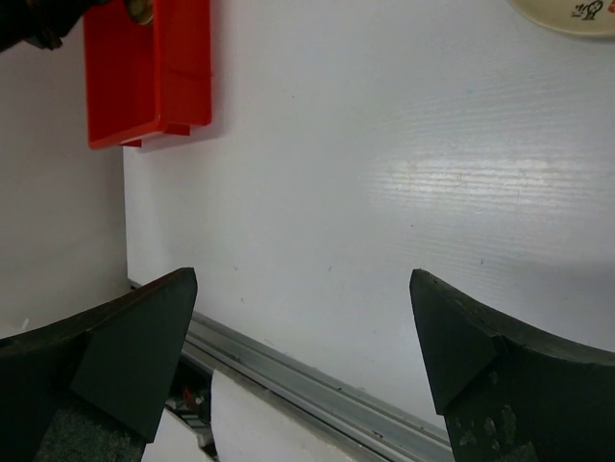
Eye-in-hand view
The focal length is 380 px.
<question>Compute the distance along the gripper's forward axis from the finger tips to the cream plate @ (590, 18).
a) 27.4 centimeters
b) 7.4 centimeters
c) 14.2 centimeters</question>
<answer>c)</answer>
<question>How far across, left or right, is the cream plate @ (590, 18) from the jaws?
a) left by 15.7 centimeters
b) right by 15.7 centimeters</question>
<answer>b)</answer>
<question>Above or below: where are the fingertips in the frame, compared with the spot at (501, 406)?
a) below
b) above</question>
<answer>b)</answer>
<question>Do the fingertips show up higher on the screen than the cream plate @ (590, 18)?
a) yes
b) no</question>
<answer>b)</answer>
